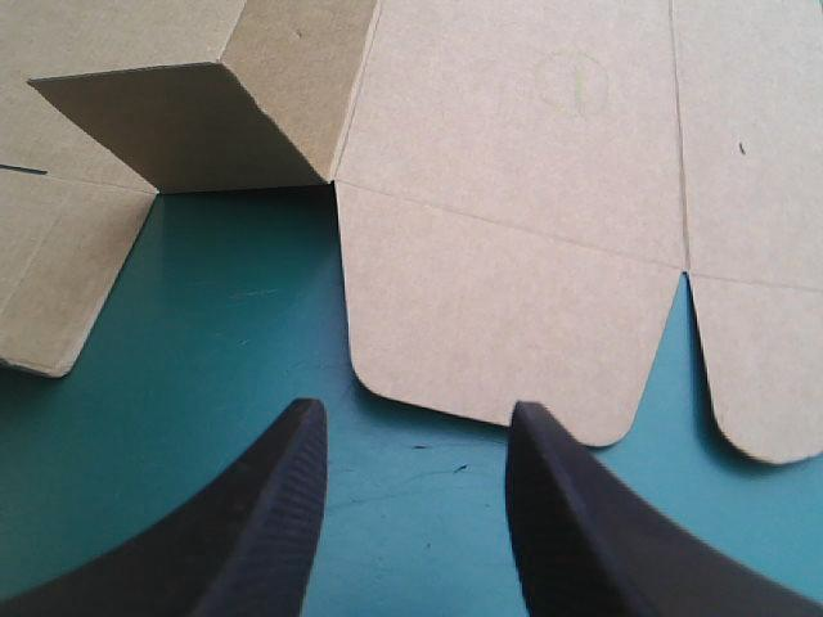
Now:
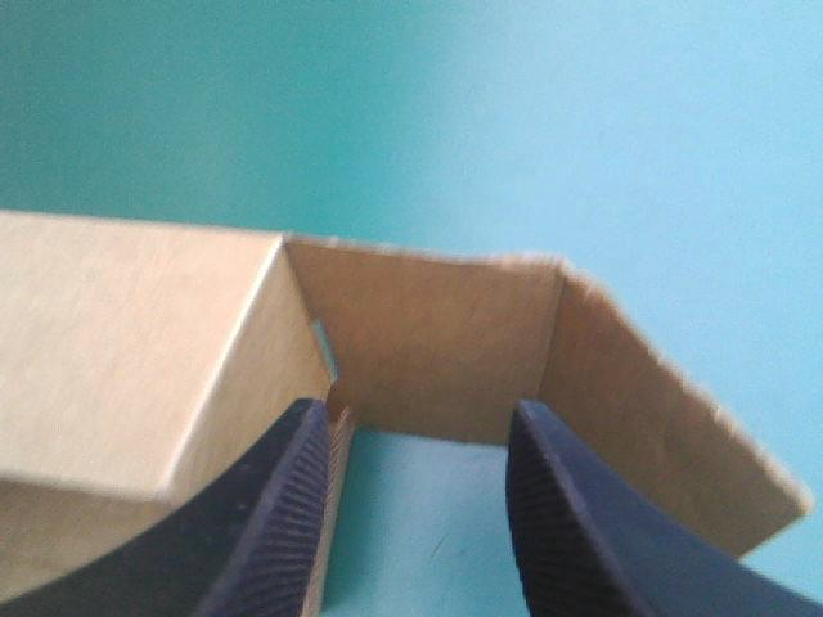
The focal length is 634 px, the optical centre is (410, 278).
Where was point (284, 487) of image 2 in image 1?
on the gripper
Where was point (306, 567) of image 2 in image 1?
on the gripper
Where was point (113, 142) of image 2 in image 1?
out of view
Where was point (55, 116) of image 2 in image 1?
out of view
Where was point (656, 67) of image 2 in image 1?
out of view
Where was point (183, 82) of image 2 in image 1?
out of view
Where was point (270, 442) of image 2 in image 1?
on the gripper
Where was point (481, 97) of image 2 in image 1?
out of view
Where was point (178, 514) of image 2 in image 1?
on the gripper
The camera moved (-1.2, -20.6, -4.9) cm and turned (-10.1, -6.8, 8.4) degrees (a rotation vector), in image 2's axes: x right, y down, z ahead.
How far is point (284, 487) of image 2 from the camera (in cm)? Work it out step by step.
Match in image 1: it moves with the camera, so can't triangulate
Depth by eye ≈ 8.8 cm
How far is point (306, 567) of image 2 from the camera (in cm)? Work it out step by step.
Match in image 1: it moves with the camera, so can't triangulate
Depth by eye ≈ 10.6 cm
